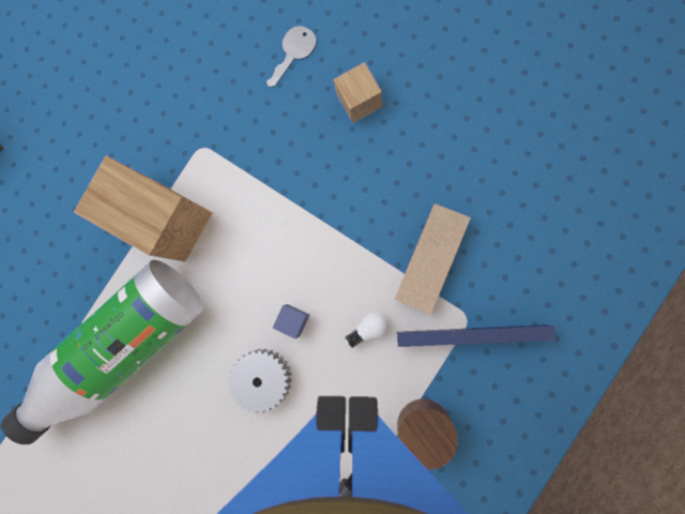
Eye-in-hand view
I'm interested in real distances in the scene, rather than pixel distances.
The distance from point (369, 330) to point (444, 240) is 3 inches.
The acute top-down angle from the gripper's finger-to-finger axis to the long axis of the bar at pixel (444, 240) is 68 deg.
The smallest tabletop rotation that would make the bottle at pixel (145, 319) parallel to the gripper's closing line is 43 deg.
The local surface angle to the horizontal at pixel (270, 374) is 0 deg.
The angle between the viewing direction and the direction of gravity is 8 deg.
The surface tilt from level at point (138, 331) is 30 deg.
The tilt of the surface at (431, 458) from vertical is 90 deg.
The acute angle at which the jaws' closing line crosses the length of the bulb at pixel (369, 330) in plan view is 35 deg.
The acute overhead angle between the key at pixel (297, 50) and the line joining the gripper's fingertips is 56 deg.
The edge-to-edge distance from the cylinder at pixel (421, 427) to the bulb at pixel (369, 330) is 2 inches.
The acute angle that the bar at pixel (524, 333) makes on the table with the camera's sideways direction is 3 deg.
